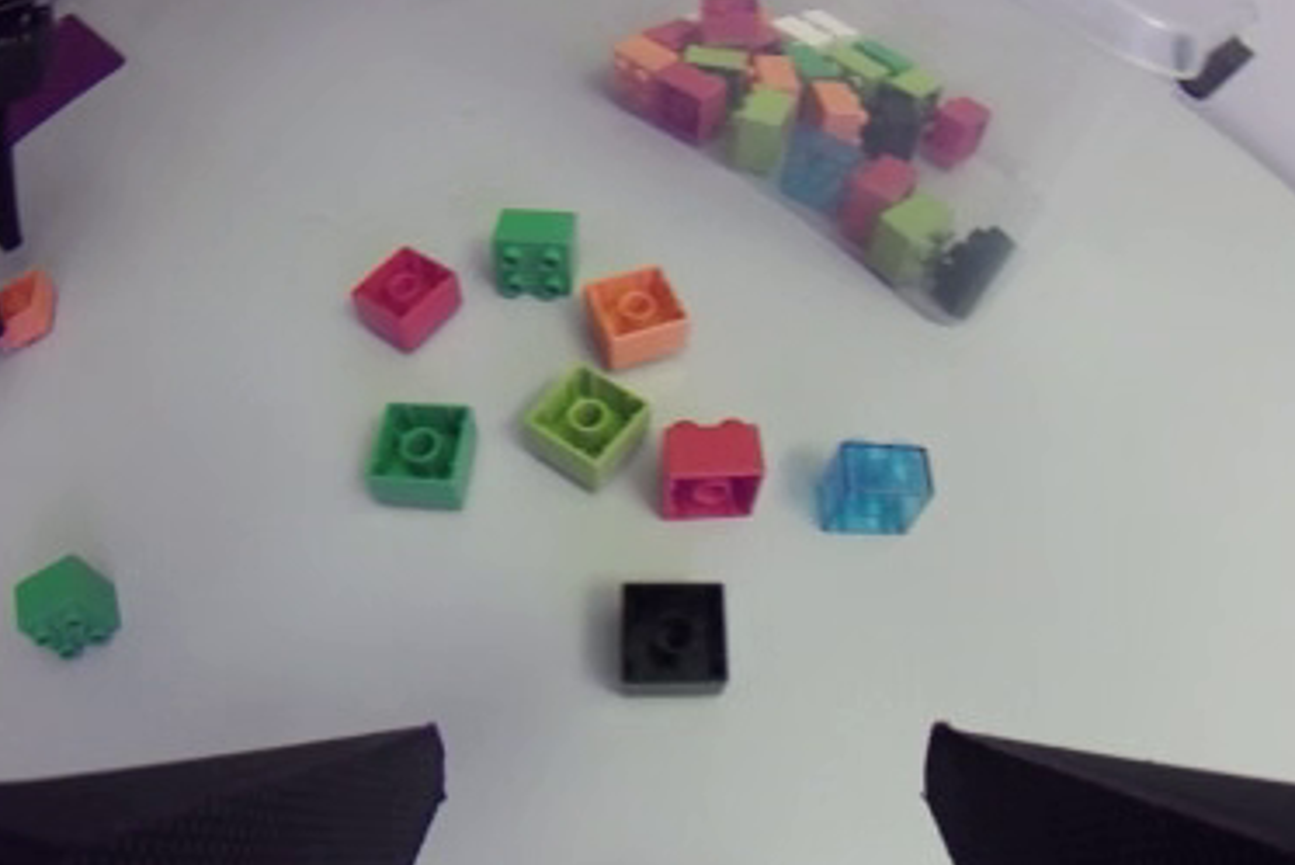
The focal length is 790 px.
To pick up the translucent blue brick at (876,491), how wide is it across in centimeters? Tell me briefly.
3.8 cm, roughly.

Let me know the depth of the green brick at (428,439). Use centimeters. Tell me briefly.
Somewhere near 26.3 cm.

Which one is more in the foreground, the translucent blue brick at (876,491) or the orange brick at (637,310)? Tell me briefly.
It's the translucent blue brick.

